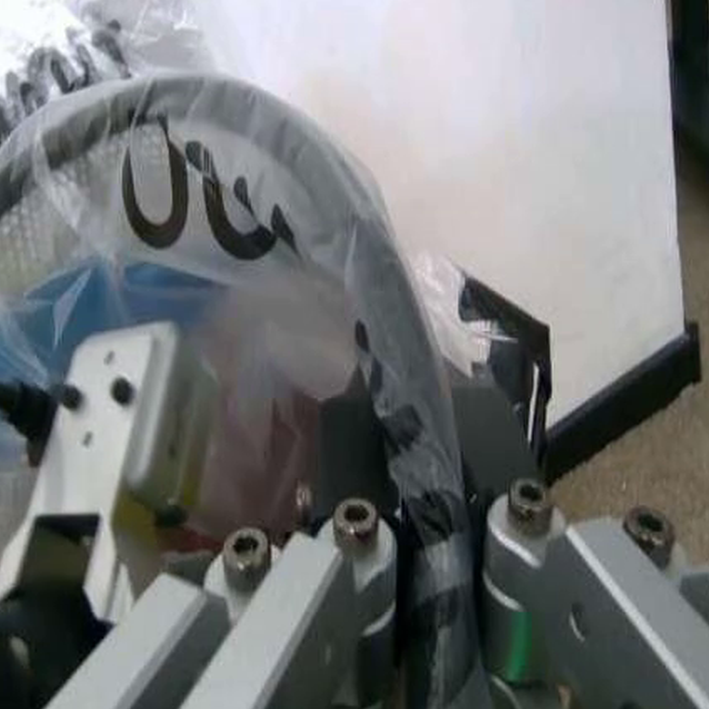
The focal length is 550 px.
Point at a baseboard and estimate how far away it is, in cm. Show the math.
Location: (651, 387)
Edges: (610, 386), (638, 423)
Size in pixels = √((638 − 610)² + (423 − 386)²) = 46 px
Actual size ≈ 4.9 cm
Distance = focal length × actual size ÷ size in pixels = 550 × 4.9 ÷ 46 = 58.6 cm
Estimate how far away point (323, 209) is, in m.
0.12
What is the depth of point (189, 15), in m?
0.34
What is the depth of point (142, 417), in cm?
15.6
